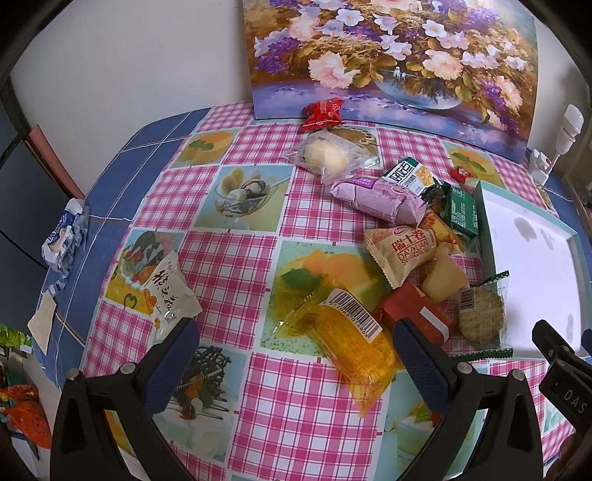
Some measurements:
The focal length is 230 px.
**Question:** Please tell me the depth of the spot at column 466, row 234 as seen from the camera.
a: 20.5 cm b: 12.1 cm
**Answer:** a: 20.5 cm

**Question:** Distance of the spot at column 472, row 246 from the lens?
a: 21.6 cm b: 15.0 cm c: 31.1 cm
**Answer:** a: 21.6 cm

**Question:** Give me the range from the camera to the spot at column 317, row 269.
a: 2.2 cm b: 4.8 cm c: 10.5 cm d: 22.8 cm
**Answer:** d: 22.8 cm

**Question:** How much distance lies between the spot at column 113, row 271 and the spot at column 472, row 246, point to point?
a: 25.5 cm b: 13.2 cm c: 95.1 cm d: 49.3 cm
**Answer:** d: 49.3 cm

